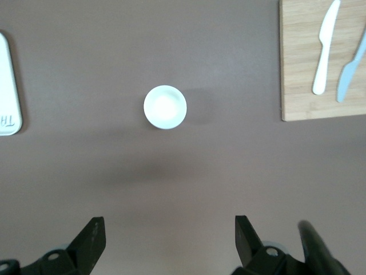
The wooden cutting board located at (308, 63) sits 42.8 centimetres from the gripper's fingertips.
